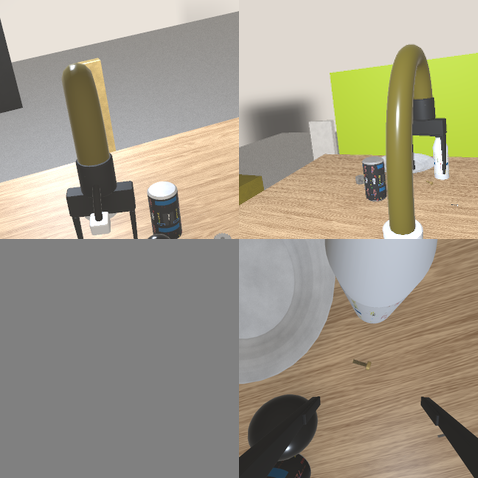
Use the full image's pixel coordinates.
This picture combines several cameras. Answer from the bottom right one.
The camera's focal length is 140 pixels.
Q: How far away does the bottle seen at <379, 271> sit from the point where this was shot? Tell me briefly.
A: Around 5.0 cm.
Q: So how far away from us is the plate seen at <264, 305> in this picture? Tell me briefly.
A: It's 17.7 cm away.
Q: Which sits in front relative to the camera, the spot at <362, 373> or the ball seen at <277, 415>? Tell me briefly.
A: Should be the ball seen at <277, 415>.
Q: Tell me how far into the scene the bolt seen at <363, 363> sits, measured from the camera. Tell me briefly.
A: About 17.4 cm.
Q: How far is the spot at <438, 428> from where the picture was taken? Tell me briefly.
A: 18.7 cm from the camera.
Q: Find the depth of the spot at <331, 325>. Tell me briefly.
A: Close to 17.8 cm.
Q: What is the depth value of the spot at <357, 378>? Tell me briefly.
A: Approximately 18.5 cm.
